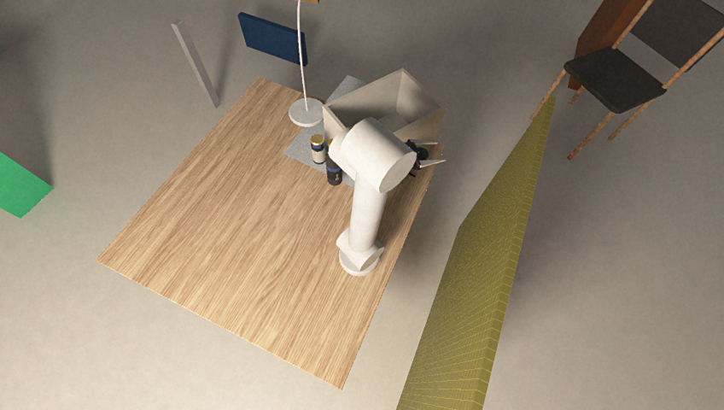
whats closer to the camera the spot at 359,170 or the can near 318,149 The spot at 359,170.
whats closer to the camera the spot at 574,207 or the spot at 373,95 The spot at 373,95.
whats closer to the camera the spot at 565,174 or the spot at 37,407 The spot at 37,407.
distance from camera to the spot at 398,286 in metres? 1.78 metres.
How far back from the lens is the spot at 569,289 in metres? 1.80 metres.
Can you estimate how far the can near 318,149 is from the spot at 565,174 in metres? 1.73 metres.
Any idea how far the spot at 398,286 is from the spot at 569,289 in metres? 0.93 metres.
